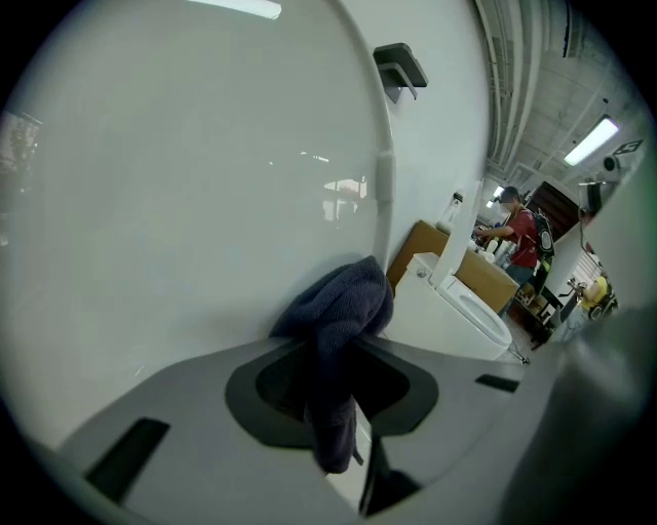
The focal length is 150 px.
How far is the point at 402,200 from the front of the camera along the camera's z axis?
718mm

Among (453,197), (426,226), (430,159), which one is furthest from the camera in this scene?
(453,197)

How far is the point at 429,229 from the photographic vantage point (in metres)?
0.944

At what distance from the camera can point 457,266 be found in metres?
0.790

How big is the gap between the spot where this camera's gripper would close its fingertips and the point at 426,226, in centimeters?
112.5

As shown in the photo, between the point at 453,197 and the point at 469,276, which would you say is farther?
the point at 453,197

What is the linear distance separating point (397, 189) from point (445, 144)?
1.800ft

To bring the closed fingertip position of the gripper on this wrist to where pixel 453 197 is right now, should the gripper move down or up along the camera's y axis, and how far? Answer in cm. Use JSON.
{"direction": "up", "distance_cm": 77.6}

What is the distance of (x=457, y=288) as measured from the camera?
68.8 centimetres

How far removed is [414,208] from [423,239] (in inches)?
9.77

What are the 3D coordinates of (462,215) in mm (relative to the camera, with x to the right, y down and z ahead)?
(566, -188, 515)

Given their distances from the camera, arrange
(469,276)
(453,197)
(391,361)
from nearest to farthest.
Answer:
(391,361), (469,276), (453,197)

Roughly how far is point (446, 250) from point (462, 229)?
0.116m

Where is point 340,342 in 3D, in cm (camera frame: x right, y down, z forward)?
(0.8, 5.0, 8.8)

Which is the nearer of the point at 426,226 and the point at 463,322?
the point at 463,322

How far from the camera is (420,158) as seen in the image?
0.600 metres

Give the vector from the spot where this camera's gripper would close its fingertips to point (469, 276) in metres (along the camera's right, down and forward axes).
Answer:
(0.877, 0.046, 0.652)

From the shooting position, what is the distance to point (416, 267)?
693mm

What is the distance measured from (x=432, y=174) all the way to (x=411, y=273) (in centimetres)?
64.1

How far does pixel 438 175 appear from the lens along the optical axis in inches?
33.20

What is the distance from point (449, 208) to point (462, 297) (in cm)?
135.3

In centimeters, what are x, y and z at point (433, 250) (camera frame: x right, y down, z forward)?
(72.3, -6.6, 93.3)

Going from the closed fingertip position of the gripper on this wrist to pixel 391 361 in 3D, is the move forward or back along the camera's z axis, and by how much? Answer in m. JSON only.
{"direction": "back", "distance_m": 0.051}

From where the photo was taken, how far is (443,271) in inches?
22.87

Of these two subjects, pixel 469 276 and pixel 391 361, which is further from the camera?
pixel 469 276

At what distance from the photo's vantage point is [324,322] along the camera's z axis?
9.5 cm

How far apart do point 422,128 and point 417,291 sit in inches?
29.83
